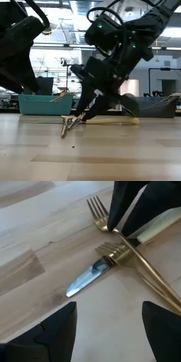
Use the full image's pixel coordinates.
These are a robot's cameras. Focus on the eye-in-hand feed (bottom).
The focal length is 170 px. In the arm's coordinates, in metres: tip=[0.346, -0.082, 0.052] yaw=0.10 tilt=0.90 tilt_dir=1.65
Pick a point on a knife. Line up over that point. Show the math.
Knife: at (88, 277)
Going straight down, the gripper lands at: (103, 333)
Error right in the image: about -0.015 m
Error up in the image: about 0.061 m
Image right, in the arm's axes = (cos(yaw), sin(yaw)) = (cos(0.10), sin(0.10)) = (0.995, 0.100)
Image up, in the arm's axes = (-sin(yaw), cos(yaw)) = (-0.100, 0.995)
Move = error right * image right + error up * image up = -0.015 * (0.995, 0.100) + 0.061 * (-0.100, 0.995) = (-0.021, 0.059) m
Target = tip + move = (0.346, -0.082) + (-0.021, 0.059) = (0.325, -0.023) m
Length of the move = sqrt((-0.021)^2 + 0.059^2) = 0.063 m
Lined up already (within 0.02 m)? 0.063 >= 0.02, so no
